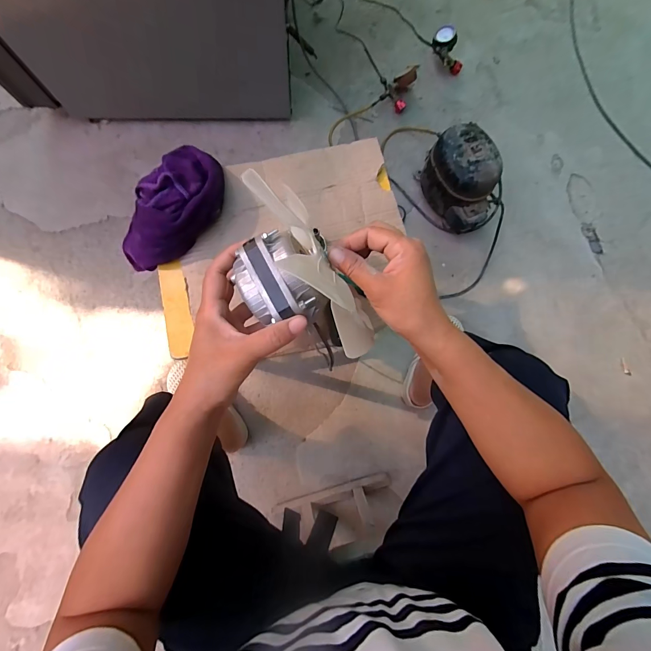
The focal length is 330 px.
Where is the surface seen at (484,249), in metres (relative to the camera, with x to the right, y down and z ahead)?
(0.432, -0.206, 0.898)

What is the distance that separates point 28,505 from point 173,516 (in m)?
0.780

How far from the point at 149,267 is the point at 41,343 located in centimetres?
63.8

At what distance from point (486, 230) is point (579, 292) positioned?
0.306 metres

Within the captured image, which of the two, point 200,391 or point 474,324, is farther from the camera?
point 474,324

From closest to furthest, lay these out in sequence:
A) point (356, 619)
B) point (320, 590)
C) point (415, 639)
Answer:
point (415, 639)
point (356, 619)
point (320, 590)

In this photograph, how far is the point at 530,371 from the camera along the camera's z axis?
0.413 m

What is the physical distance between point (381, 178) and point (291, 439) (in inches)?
24.85

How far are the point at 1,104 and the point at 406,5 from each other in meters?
1.217

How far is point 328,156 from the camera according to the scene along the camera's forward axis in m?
0.470

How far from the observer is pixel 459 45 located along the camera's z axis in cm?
101.5

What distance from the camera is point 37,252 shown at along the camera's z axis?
874mm

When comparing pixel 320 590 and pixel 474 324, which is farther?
pixel 474 324

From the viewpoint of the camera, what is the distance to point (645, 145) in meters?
0.961

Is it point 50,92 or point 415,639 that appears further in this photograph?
point 50,92

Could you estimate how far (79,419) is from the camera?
31.94 inches

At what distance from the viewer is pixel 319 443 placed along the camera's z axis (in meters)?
0.827

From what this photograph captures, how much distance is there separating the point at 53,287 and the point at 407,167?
101.3 centimetres

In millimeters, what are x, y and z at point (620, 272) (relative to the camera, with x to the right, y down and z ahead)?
(810, -146, 908)

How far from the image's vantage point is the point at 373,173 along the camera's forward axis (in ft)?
1.537

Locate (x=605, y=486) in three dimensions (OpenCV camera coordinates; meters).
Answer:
(0.251, 0.145, 0.296)

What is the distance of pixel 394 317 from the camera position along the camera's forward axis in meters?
0.293

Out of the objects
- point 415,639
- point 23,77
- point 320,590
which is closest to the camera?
point 415,639
